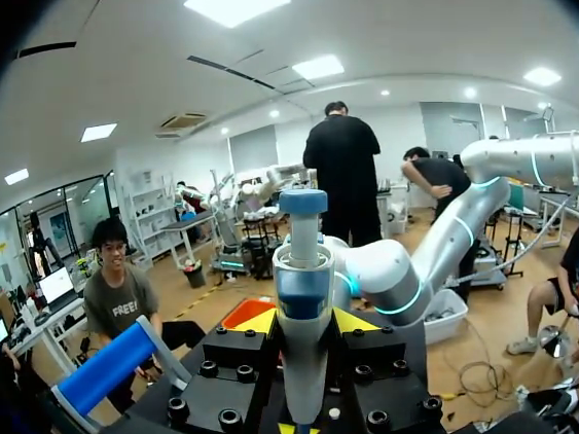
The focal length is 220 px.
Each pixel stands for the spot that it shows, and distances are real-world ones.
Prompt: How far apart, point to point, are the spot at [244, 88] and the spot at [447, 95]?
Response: 12.8ft.

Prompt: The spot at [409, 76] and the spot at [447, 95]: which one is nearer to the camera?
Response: The spot at [409, 76].

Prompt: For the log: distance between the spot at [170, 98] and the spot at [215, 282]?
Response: 8.7ft.

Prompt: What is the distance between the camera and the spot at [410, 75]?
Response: 8.3ft.

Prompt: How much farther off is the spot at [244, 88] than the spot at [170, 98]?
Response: 1.5ft.

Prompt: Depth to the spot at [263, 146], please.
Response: 18.9ft.

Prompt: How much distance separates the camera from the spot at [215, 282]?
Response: 8.8ft.

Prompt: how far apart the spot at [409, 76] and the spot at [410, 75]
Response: 0.1ft.

